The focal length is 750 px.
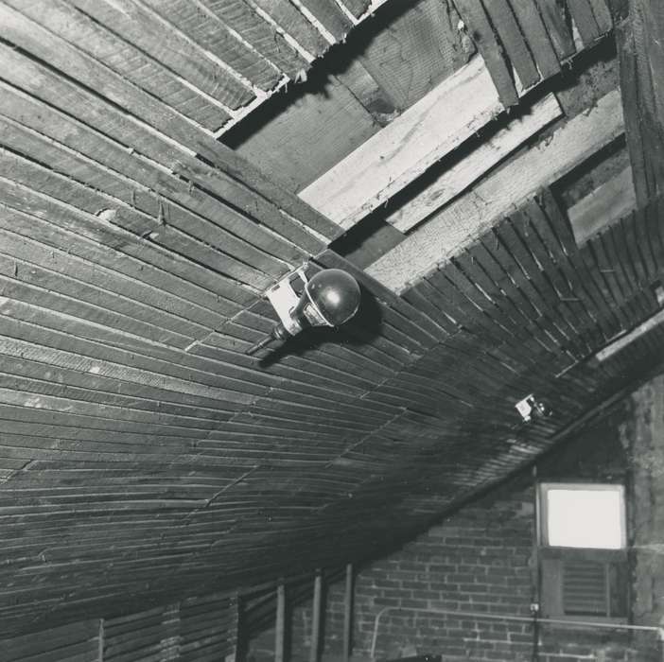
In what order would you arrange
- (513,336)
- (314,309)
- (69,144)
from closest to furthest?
1. (69,144)
2. (314,309)
3. (513,336)

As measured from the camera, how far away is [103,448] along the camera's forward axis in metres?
2.32

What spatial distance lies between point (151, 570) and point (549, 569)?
446 cm

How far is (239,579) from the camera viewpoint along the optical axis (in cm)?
539

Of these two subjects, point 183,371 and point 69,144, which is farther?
point 183,371

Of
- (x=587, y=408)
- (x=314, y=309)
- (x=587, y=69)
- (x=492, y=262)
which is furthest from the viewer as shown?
(x=587, y=408)

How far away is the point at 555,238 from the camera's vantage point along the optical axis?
276cm

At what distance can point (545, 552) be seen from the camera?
7.12 metres

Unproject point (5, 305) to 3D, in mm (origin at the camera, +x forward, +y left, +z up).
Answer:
(1563, 680, 52)

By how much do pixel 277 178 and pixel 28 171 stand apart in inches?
29.0

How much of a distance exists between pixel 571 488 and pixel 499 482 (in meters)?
0.69

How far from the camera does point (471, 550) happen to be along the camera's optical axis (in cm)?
728

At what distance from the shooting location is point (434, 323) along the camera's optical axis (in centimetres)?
273

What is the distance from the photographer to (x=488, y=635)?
7090mm

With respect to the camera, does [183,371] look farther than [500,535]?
No

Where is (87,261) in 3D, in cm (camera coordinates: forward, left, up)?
(158, 52, 15)

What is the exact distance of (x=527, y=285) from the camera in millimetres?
2965

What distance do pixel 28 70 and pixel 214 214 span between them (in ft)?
1.73

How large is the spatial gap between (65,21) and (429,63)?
979 mm

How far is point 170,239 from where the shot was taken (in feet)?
5.38

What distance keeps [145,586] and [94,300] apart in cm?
297

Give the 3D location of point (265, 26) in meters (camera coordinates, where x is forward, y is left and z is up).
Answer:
(1.33, 0.12, 0.54)

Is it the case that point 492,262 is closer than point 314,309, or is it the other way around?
point 314,309
